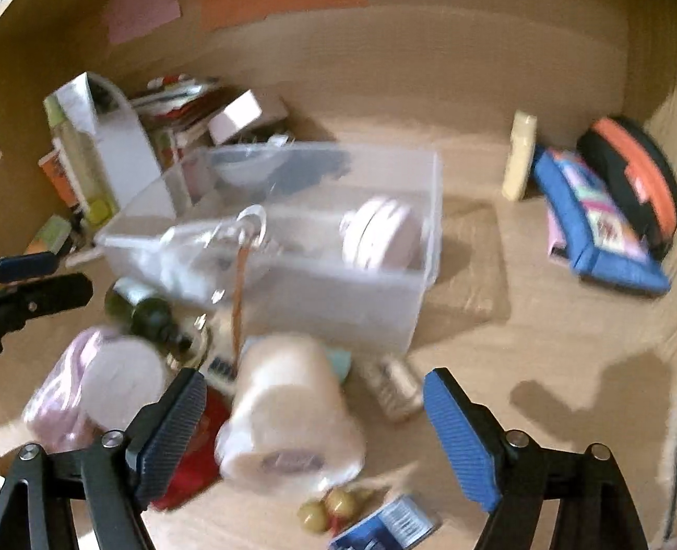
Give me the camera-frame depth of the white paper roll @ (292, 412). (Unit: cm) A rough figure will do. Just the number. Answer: 12
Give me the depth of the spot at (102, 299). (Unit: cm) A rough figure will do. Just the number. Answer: 27
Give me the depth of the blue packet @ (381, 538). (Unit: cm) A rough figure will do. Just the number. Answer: 12
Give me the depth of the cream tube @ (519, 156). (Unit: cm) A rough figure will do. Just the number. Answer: 29
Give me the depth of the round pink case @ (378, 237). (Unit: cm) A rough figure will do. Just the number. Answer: 20
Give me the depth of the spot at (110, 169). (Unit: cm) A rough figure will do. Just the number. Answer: 34
